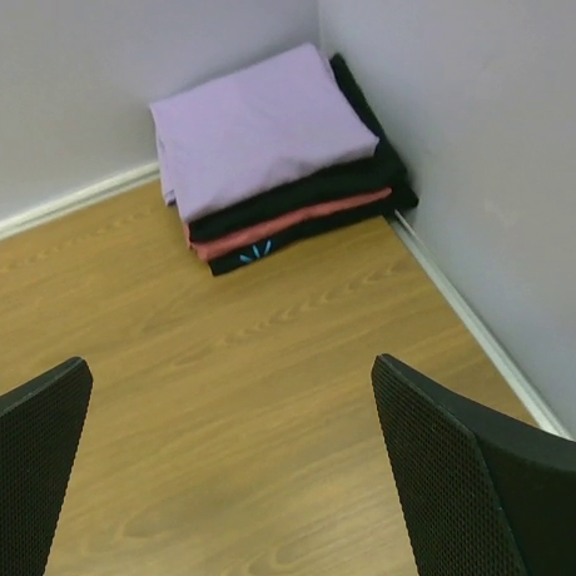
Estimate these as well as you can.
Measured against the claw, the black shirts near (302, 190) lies right.
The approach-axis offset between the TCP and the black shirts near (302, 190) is 35.5 cm.
